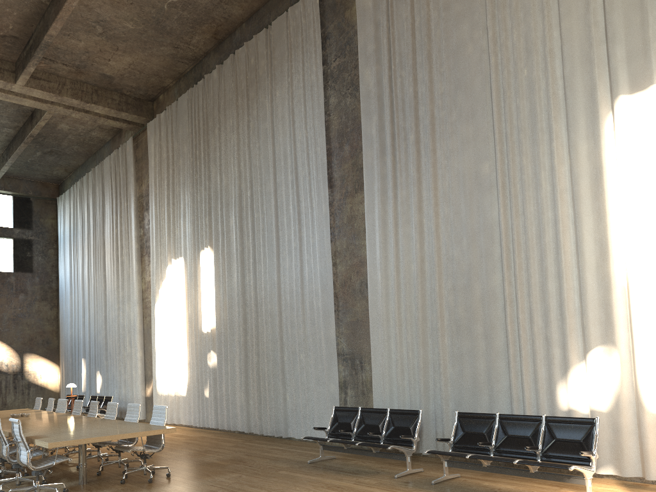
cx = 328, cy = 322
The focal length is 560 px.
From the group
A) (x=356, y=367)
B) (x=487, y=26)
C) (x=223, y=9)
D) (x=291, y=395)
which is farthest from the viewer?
(x=223, y=9)

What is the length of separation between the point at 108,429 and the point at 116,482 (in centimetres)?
80

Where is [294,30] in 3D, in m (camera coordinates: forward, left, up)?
(11.22, 0.67, 5.81)

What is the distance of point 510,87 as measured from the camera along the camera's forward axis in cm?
760

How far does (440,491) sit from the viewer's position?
648cm

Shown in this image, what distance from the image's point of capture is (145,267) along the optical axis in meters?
16.8

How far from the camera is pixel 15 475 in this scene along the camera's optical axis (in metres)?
8.83

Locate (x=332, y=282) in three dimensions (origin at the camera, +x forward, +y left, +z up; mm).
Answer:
(10295, -76, 719)

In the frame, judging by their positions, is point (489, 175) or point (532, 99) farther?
point (489, 175)

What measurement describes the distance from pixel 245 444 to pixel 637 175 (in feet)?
26.4

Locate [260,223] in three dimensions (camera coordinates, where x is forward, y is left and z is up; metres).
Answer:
(12.02, 1.44, 2.10)

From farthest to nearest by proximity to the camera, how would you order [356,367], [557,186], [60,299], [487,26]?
[60,299]
[356,367]
[487,26]
[557,186]

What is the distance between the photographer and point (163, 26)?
507 inches

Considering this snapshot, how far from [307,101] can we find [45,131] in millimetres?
11588

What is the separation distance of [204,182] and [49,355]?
519 inches

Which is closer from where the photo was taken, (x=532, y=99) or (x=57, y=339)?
(x=532, y=99)

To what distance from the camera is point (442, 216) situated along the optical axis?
27.6ft

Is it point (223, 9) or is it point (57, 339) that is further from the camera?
point (57, 339)

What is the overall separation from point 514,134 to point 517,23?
1.46m

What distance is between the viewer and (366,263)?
32.3 ft

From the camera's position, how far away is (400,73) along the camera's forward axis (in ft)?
29.8

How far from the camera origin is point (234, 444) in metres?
11.1

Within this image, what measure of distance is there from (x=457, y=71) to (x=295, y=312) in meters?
5.11
